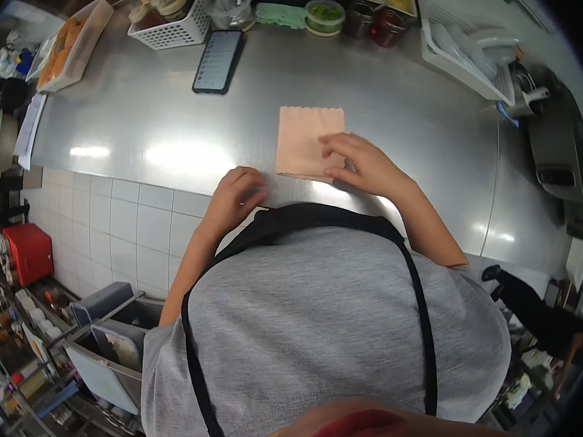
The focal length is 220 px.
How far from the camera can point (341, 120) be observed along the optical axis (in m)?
0.402

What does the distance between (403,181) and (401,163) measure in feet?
1.291

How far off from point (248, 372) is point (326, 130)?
402mm

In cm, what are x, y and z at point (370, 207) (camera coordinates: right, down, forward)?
(15.5, -2.1, 41.9)

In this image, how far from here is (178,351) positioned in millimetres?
152

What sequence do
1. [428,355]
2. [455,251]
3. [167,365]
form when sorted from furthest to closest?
[455,251] > [167,365] > [428,355]

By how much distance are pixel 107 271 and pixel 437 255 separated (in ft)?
6.989

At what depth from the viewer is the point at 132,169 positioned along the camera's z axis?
1183 millimetres

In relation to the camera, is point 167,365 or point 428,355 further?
point 167,365

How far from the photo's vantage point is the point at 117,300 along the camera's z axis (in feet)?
3.449

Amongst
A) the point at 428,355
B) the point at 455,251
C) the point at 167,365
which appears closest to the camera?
the point at 428,355

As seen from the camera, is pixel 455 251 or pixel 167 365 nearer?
pixel 167 365

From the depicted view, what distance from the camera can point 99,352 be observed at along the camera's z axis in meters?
0.759

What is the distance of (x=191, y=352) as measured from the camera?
150 millimetres

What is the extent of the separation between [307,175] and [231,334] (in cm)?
32.0

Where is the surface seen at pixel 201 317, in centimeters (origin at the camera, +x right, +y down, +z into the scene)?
(-7.7, 8.6, 17.0)

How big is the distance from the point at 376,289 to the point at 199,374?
0.159 meters

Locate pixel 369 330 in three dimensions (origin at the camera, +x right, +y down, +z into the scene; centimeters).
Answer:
(6.0, 8.3, 14.6)

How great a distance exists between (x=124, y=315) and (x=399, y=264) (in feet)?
5.241

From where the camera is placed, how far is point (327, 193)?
0.442 m

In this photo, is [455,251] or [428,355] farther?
[455,251]

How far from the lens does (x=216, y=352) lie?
14.9cm

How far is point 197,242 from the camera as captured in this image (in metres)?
0.333
